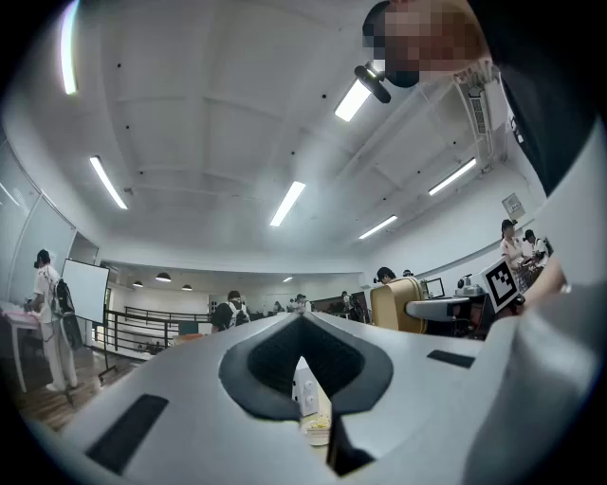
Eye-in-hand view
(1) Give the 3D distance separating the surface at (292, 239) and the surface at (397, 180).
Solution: Roughly 3.31 m.
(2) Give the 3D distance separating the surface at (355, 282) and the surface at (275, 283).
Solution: Roughly 3.50 m.
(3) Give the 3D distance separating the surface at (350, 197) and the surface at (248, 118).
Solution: Roughly 2.77 m.
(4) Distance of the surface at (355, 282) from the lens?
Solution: Estimated at 5.59 m.
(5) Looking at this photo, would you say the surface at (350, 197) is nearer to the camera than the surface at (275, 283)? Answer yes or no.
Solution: Yes
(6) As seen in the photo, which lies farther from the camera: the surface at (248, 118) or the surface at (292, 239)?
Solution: That's the surface at (292, 239).
